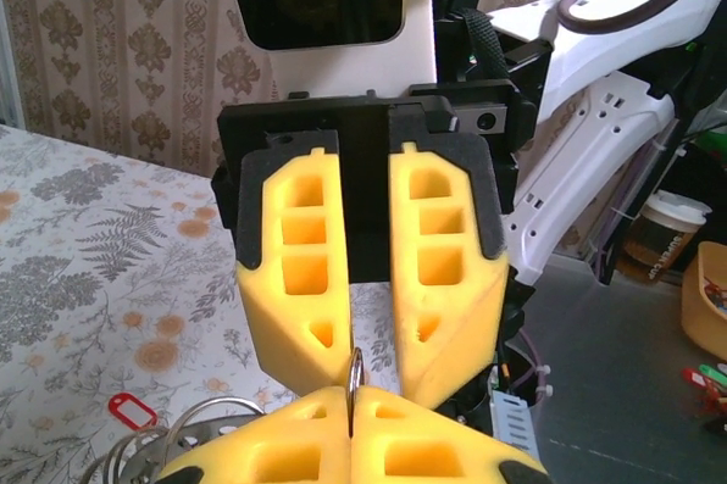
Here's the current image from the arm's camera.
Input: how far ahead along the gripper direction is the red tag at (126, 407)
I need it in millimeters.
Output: ~237 mm.
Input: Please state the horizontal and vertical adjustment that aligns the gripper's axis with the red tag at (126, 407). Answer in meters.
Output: Left by 0.191 m, down by 0.243 m.
